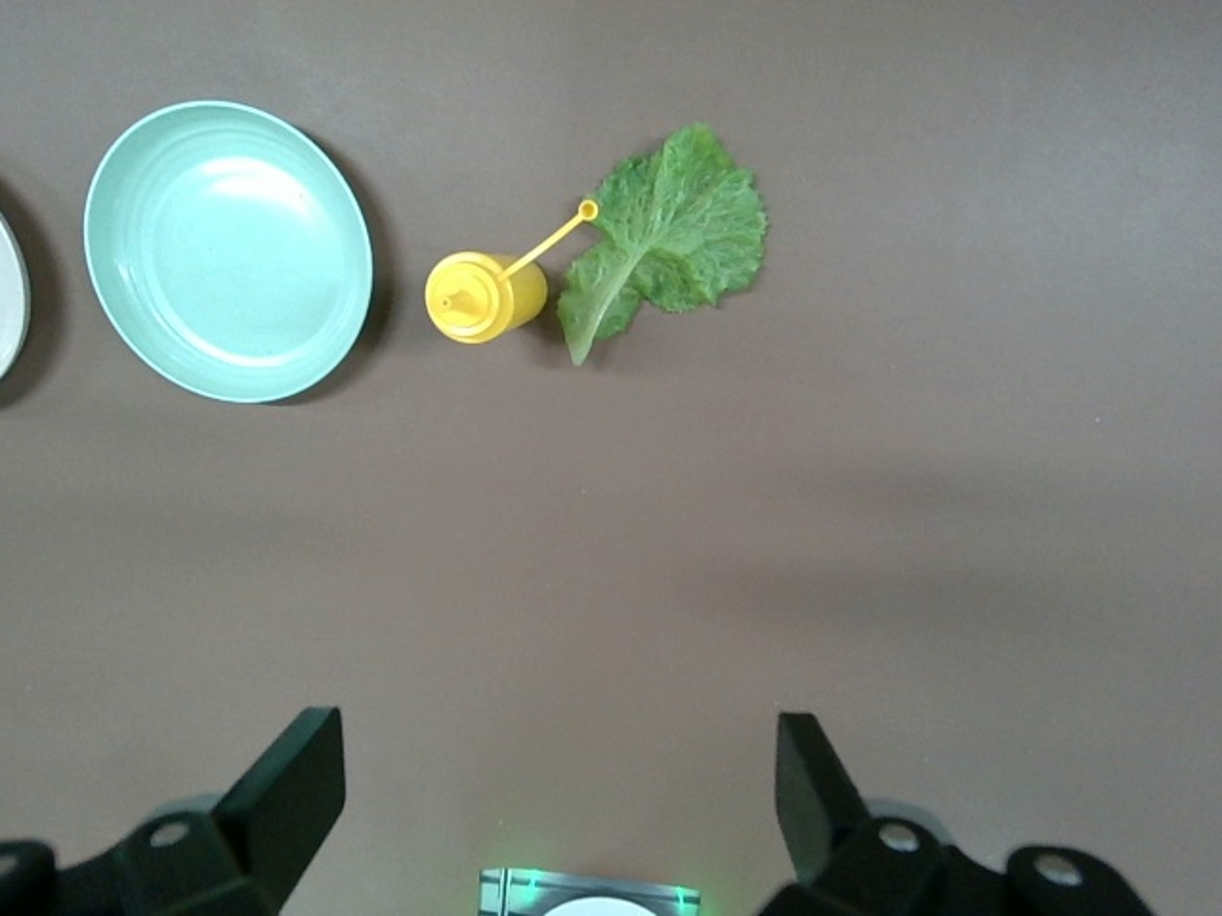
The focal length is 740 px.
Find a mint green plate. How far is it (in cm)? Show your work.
Position in the image: (230, 249)
Edge pixels: (117, 140), (338, 361)
Span in the image = sqrt((338 - 117)**2 + (361 - 140)**2) = 313 px
True span ~ 19.9 cm
Distance = focal length * true span / span in the image = 740 * 19.9 / 313 = 47.0 cm
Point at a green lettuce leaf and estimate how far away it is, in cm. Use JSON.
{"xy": [678, 241], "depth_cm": 49.4}
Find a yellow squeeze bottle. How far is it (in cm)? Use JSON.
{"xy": [485, 294], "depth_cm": 37.8}
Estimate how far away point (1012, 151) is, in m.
0.491
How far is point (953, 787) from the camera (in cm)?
62.3
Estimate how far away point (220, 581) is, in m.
0.594
